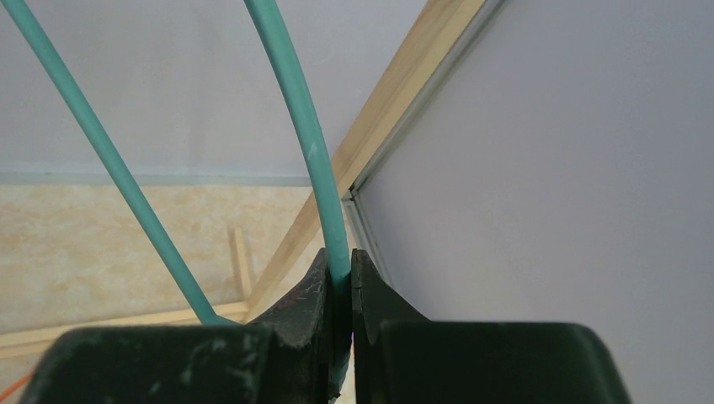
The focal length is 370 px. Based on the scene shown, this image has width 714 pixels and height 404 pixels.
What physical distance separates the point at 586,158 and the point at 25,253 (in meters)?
0.693

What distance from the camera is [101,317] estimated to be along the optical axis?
1.482 feet

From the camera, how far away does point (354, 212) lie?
30.14 inches

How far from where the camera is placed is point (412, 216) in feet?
2.214

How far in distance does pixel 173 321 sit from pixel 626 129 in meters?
0.573

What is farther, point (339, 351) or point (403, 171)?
point (403, 171)

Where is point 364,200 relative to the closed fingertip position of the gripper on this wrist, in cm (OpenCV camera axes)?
(2.1, -2.9, 65.5)

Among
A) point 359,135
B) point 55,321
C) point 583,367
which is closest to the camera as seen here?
point 583,367

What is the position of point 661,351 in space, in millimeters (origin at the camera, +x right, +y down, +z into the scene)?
(306, 148, 362)

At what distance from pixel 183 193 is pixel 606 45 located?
0.616 m

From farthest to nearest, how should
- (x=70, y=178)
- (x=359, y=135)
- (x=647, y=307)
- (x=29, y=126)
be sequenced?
(x=70, y=178)
(x=29, y=126)
(x=647, y=307)
(x=359, y=135)

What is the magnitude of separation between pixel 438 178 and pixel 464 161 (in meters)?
0.062

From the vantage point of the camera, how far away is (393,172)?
0.717m

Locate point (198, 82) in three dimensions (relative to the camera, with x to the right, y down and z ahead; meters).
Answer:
(-0.216, -0.166, 0.491)

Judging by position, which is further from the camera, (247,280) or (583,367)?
(247,280)

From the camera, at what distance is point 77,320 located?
43.9 centimetres

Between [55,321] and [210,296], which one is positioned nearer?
[55,321]

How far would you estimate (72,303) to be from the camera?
44.6 centimetres

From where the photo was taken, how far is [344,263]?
0.372ft

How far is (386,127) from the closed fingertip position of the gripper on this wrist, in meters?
0.118

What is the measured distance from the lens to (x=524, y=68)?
1.569 feet

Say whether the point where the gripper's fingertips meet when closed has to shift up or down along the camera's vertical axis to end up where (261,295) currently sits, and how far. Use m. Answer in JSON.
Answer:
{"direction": "down", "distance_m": 0.093}

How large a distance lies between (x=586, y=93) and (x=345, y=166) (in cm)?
32.2

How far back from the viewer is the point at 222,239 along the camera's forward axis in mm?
582

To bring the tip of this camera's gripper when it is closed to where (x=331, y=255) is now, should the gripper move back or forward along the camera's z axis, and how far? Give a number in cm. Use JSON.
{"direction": "back", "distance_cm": 3.7}

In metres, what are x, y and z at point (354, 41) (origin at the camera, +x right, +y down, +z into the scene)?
(-0.005, -0.233, 0.520)

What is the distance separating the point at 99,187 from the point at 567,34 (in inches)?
26.44
